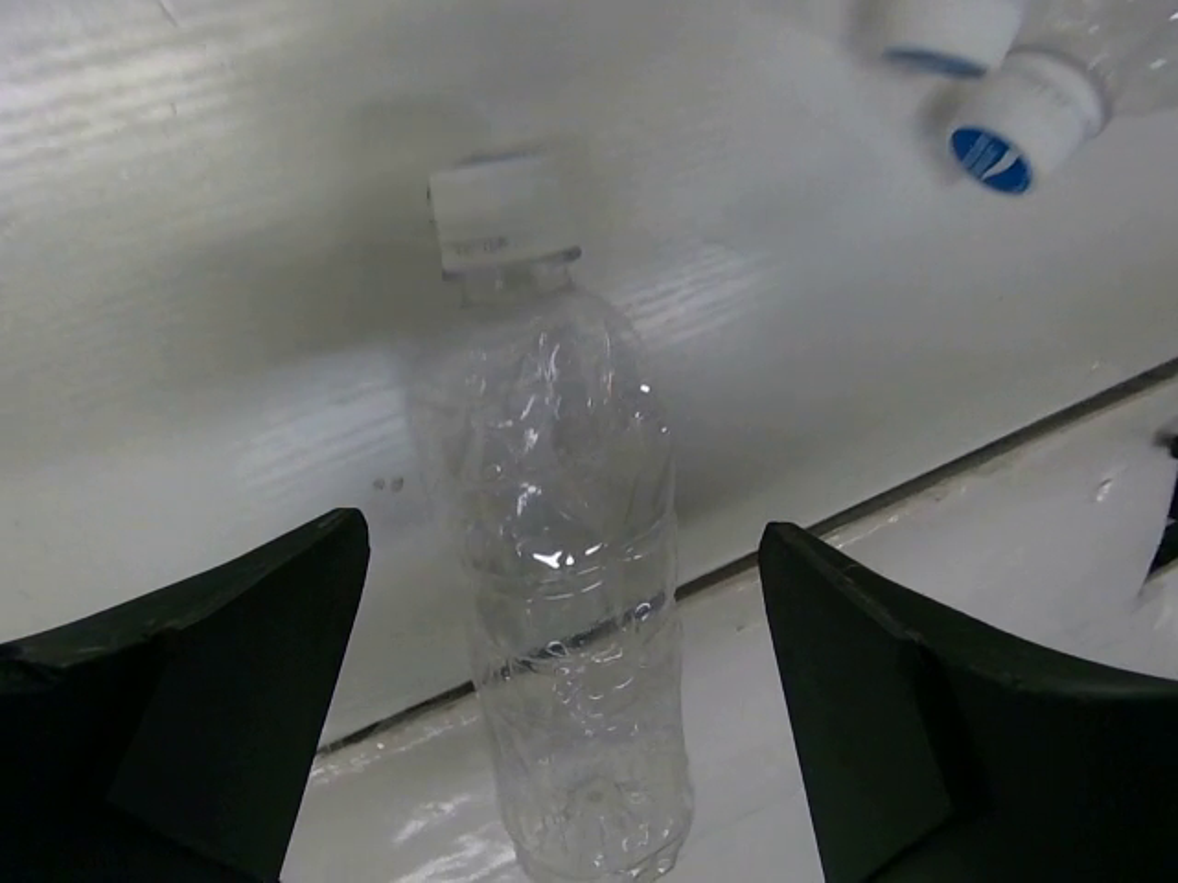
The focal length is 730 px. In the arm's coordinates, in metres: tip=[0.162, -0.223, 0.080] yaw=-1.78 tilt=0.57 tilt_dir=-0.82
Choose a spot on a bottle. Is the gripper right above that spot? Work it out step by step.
Bottle: at (538, 418)
Where the gripper would land: (486, 412)
Gap right in the picture ~ 0.015 m
Gap up in the picture ~ -0.004 m
Picture right, in the arm's axes = (cos(yaw), sin(yaw)) = (cos(-1.78), sin(-1.78)) = (-0.208, -0.978)
Picture up, in the arm's axes = (-sin(yaw), cos(yaw)) = (0.978, -0.208)
Move = gap right * picture right + gap up * picture up = 0.015 * (-0.208, -0.978) + (-0.004) * (0.978, -0.208) = (-0.007, -0.014) m
Goal = tip + move = (0.162, -0.223) + (-0.007, -0.014) = (0.155, -0.237) m
Length of the move = sqrt((-0.007)**2 + (-0.014)**2) = 0.016 m
Lined up (within 0.02 m)? 0.016 < 0.02, so yes
